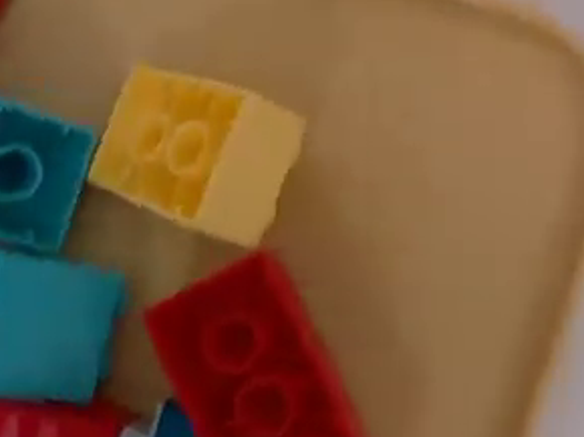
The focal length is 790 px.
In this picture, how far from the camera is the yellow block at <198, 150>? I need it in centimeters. about 18.3cm
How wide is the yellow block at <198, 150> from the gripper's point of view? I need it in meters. about 0.032m
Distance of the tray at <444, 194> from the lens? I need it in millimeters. about 196mm
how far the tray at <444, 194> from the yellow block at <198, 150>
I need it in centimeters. about 6.1cm
